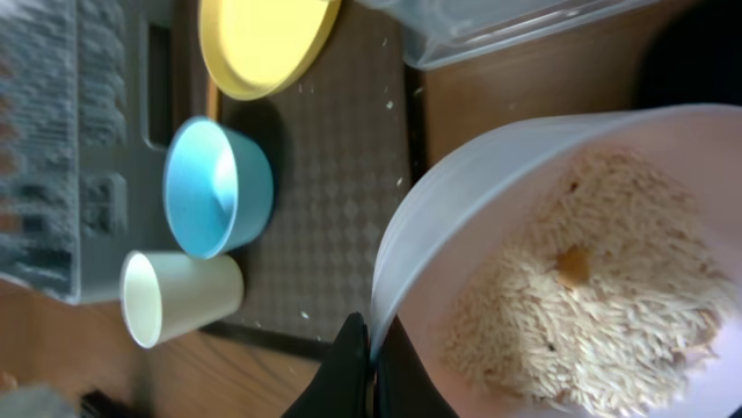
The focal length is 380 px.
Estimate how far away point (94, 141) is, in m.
0.39
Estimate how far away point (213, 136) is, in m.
0.33
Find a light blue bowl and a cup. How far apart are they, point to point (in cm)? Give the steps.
Light blue bowl: at (217, 189), depth ≈ 37.5 cm
Cup: at (181, 289), depth ≈ 30.6 cm
Gap across the image ≈ 8.5 cm
Depth gap = 37.5 - 30.6 = 6.9 cm
Distance = sqrt(gap across the image^2 + depth gap^2) = sqrt(8.5^2 + 6.9^2) = 10.9 cm
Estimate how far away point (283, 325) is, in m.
0.33
